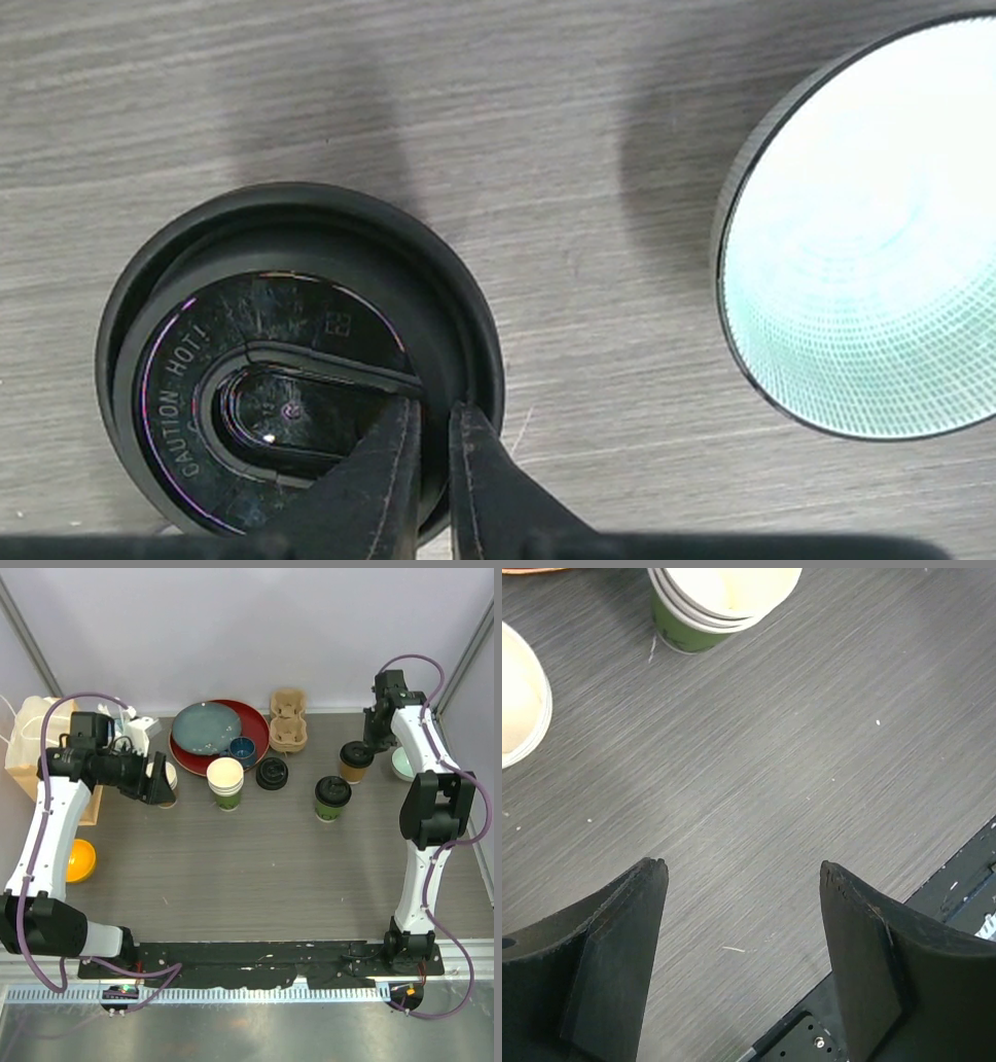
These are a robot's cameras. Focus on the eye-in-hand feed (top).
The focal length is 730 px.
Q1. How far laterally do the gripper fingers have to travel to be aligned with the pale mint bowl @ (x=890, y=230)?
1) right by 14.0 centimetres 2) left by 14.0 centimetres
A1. 1) right by 14.0 centimetres

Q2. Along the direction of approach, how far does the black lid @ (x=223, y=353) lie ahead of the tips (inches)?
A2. 0.3 inches

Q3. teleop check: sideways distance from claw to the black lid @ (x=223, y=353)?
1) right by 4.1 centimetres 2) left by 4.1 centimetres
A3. 2) left by 4.1 centimetres

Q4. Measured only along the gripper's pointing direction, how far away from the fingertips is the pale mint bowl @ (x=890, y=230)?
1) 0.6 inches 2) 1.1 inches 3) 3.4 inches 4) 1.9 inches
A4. 3) 3.4 inches

